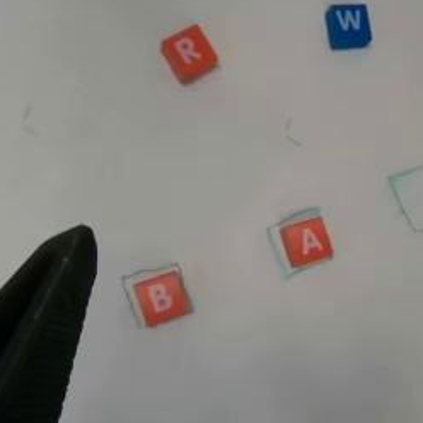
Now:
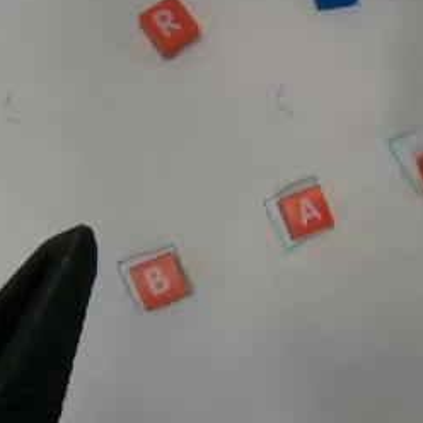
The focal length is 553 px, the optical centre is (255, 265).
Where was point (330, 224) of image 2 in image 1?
[329, 255]
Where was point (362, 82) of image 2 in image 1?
[368, 121]
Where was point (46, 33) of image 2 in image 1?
[70, 50]
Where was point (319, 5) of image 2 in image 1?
[333, 45]
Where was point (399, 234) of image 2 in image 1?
[395, 268]
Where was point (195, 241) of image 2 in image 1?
[199, 261]
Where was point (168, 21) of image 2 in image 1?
[188, 49]
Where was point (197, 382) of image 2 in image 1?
[191, 400]
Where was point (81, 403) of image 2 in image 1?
[76, 413]
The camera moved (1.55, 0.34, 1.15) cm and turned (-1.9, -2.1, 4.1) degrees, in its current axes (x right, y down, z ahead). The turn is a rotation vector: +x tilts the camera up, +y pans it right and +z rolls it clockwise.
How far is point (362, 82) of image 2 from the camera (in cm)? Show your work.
In image 1: (368, 121)
Lens distortion: small
Corrected for the turn = (368, 121) rotated by (1.9, 2.1, -4.1) degrees = (379, 91)
Shift in x = 379 - 362 = 17 px
Pixels from centre = 379 - 255 = 124 px
Depth = (focal length × move right - pixels from centre × move ahead) / shift = (553 × 1.55 - 124 × 1.15) / 17 = (857.15 - 142.6) / 17 = 714.55 / 17 = 42.0 cm
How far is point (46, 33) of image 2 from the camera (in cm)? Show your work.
In image 1: (70, 50)
Lens distortion: small
Corrected for the turn = (70, 50) rotated by (1.9, 2.1, -4.1) degrees = (75, 45)
Shift in x = 75 - 46 = 29 px
Pixels from centre = 75 - 255 = -180 px
Depth = (focal length × move right - pixels from centre × move ahead) / shift = (553 × 1.55 - (-180) × 1.15) / 29 = (857.15 - (-207)) / 29 = 1064.15 / 29 = 36.7 cm
